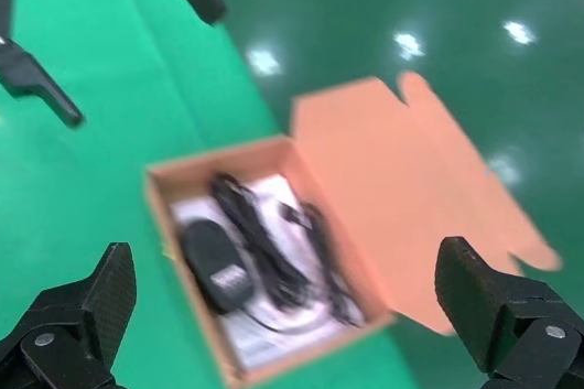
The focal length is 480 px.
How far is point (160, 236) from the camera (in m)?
0.530
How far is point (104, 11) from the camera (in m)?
0.678
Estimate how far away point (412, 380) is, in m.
0.521
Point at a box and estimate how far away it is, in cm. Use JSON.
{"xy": [379, 160], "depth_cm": 58.0}
